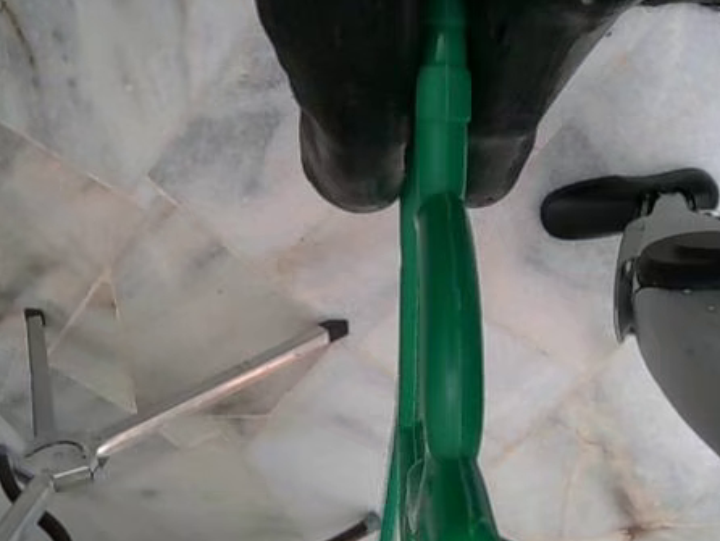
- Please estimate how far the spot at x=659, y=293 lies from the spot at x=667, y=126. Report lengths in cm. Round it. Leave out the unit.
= 36
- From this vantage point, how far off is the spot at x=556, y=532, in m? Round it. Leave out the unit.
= 0.89
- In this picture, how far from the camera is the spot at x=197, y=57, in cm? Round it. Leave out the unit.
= 75
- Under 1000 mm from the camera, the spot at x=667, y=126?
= yes
